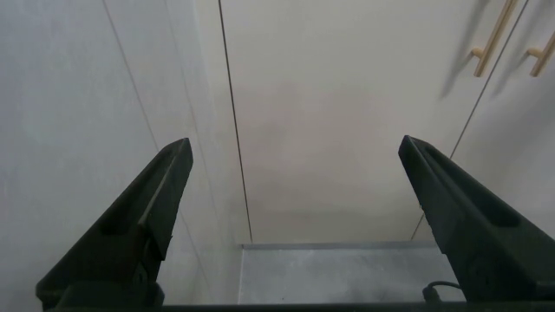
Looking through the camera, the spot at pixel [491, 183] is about 577 mm away.
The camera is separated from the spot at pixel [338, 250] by 799 mm.
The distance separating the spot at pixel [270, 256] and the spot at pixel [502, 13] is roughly 699 mm.
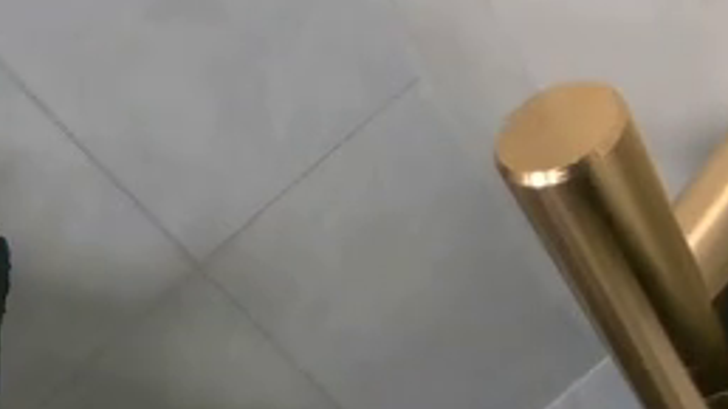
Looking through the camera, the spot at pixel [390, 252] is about 709 mm away.
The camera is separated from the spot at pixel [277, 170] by 633 mm.
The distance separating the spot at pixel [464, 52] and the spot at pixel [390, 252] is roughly 220 mm.
